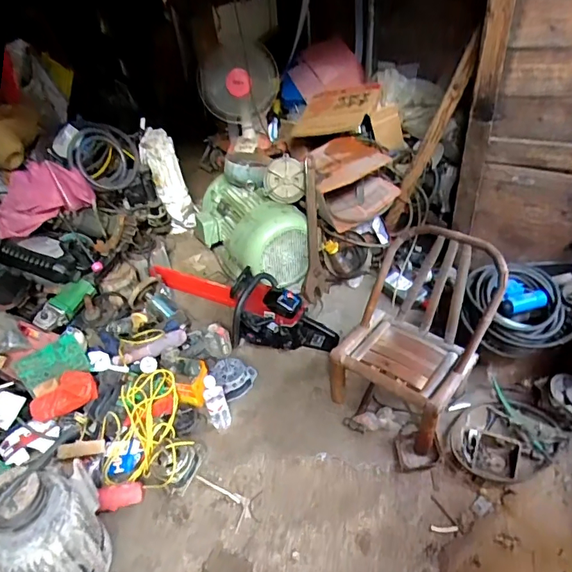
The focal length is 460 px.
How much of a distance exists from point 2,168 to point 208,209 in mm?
621

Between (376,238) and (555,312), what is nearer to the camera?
(555,312)

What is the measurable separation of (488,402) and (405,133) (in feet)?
2.699

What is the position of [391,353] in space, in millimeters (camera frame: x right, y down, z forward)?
(293, 188, 1276)

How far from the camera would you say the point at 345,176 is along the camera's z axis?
1.347m

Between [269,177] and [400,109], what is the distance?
42.3 centimetres

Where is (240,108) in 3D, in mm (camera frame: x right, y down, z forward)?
(-145, -572, 1478)

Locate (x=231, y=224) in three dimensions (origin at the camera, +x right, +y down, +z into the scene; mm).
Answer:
(-183, -206, 1549)

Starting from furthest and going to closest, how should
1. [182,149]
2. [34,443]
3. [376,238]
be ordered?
[182,149], [376,238], [34,443]

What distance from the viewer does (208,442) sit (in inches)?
51.69

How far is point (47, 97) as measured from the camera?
1.624 m

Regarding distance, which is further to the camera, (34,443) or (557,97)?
(34,443)

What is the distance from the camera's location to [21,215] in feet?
4.029

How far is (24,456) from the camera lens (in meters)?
1.200

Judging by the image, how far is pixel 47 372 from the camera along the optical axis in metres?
1.262

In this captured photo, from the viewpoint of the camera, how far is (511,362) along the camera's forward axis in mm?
1361

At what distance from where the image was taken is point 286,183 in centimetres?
140.5

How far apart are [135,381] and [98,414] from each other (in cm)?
13.0

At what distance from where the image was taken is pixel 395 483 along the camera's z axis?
1.230 meters

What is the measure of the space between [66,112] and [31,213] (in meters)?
0.653

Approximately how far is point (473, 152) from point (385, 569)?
1044 millimetres

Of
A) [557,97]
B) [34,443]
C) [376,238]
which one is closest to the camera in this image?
[557,97]
